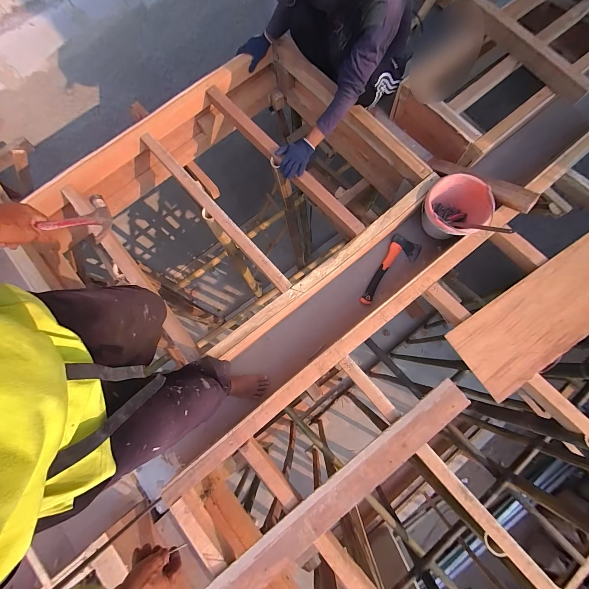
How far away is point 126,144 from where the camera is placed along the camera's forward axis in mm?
1275

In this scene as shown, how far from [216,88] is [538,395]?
1.773 metres

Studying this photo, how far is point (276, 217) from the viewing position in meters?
2.788

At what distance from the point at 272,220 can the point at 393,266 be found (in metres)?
1.760

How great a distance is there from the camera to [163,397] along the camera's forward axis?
57.5cm

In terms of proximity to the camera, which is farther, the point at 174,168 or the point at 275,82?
the point at 275,82

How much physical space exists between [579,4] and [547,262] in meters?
1.484

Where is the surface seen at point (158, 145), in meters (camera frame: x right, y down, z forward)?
(-0.595, -0.650, 1.225)

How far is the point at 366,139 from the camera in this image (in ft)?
4.212

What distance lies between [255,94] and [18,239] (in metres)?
1.454

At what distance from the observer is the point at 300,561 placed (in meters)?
1.145

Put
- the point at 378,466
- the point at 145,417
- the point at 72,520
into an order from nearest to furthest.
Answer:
the point at 145,417 < the point at 378,466 < the point at 72,520

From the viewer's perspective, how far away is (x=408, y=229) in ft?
4.127

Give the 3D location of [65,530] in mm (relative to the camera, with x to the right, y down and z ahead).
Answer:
(-814, 840, 997)

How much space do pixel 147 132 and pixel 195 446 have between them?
1365mm

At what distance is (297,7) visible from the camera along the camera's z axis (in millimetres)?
1176

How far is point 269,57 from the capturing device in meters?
1.366

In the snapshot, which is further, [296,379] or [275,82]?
[275,82]

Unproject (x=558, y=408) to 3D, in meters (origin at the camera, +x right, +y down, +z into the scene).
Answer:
(0.876, 0.377, 0.931)

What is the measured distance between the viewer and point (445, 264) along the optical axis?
1073 mm

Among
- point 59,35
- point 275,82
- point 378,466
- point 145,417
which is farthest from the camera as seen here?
point 59,35

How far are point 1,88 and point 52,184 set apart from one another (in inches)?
55.95

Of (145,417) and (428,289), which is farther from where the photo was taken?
(428,289)
